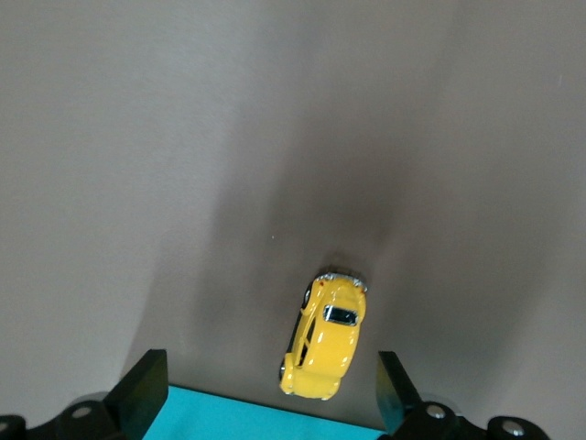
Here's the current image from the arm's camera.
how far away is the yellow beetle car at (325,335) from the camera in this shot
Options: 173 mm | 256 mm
256 mm
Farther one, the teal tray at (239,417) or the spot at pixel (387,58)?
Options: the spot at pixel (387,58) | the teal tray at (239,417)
the teal tray at (239,417)
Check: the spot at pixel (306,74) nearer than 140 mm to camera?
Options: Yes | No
No
